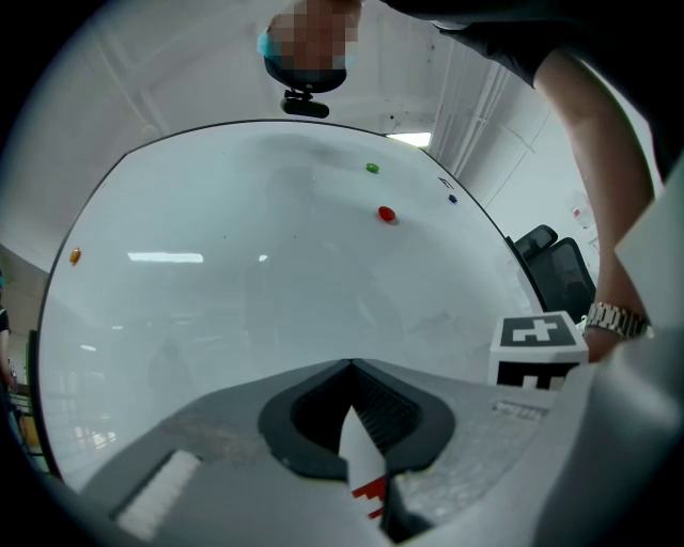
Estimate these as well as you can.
Report the depth value at the red magnet at pixel (386,213). Use a full sentence.
=> The depth of the red magnet at pixel (386,213) is 24.1 cm.
Which object lies further away from the lens, pixel (262,246) or pixel (328,151)? Use a full sentence.
=> Of pixel (262,246) and pixel (328,151), the more remote from the camera is pixel (328,151).
How far back is pixel (488,209) relative to pixel (260,274), as seen by the camera? Use a full sentence.
=> The additional distance from the camera to pixel (488,209), beyond pixel (260,274), is 207.6 cm.
In this picture, how far from the camera is pixel (340,277)? Use a full sentence.
=> Measured from the camera, pixel (340,277) is 17.9 cm away.
Nearer to camera: pixel (404,134), or pixel (383,344)? Use a full sentence.
=> In the comparison between pixel (404,134) and pixel (383,344), the closer to the camera is pixel (383,344).
